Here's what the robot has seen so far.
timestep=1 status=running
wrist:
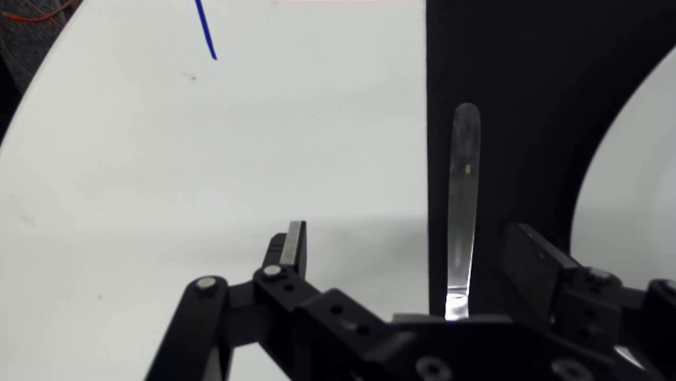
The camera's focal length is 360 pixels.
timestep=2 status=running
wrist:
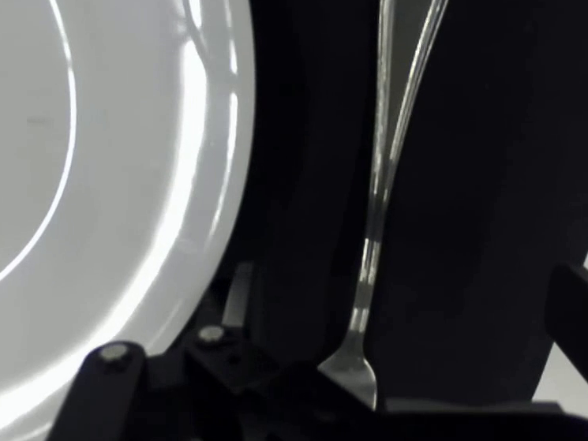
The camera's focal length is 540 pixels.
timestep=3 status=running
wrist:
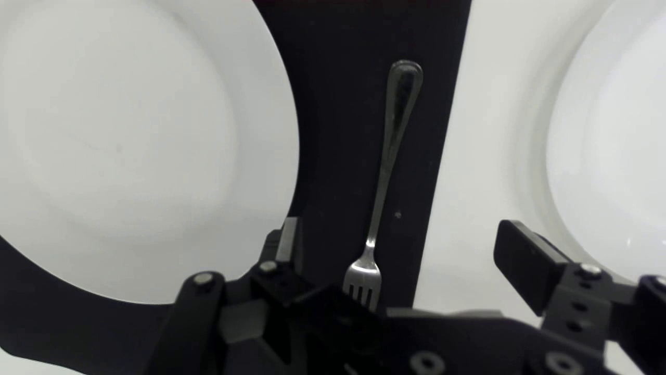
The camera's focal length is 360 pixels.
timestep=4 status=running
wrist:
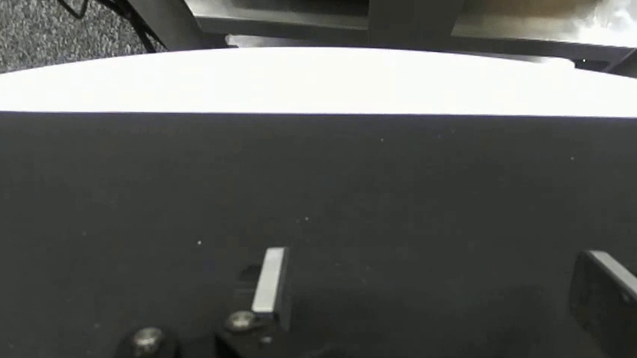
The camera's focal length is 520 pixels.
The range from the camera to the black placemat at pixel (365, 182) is 17.9 cm.
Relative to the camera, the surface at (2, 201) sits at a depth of 18.7 cm.
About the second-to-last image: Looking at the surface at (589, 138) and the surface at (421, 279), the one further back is the surface at (421, 279).
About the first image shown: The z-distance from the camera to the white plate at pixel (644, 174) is 17.7 cm.
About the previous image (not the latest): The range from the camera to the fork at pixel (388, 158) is 21.5 cm.
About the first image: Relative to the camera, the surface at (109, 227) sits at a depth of 23.0 cm.
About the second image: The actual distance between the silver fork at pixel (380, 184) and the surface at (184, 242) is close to 6.0 cm.
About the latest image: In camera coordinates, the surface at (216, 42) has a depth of 80.2 cm.
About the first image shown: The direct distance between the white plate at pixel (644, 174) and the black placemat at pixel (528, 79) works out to 7.6 cm.
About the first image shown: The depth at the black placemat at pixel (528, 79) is 17.0 cm.
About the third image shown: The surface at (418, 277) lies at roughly 24.5 cm from the camera.
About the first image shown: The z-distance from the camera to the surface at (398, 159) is 19.4 cm.
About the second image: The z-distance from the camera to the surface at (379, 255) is 17.3 cm.
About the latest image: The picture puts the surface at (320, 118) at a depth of 18.4 cm.
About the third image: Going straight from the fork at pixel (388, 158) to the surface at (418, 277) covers 8.9 cm.
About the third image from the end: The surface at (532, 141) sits 16.2 cm from the camera.
